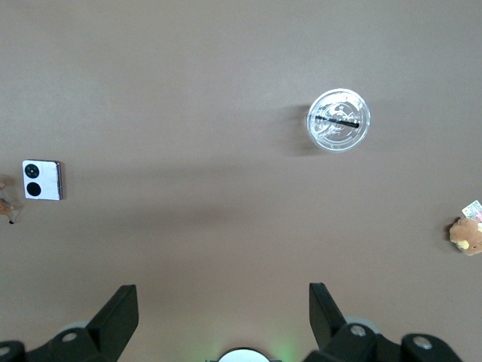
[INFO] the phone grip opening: 8.0 cm
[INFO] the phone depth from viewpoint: 61.8 cm
